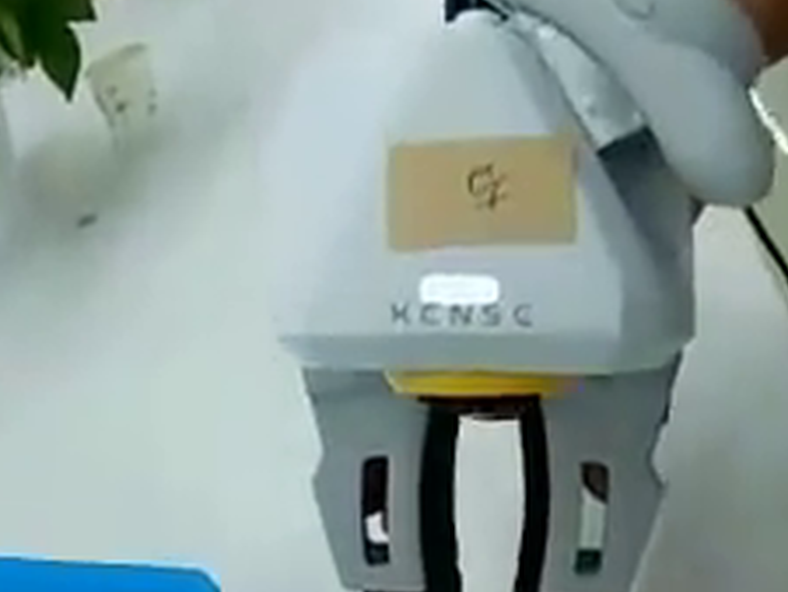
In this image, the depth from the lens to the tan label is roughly 0.117 metres.
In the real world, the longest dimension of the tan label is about 0.031 metres.
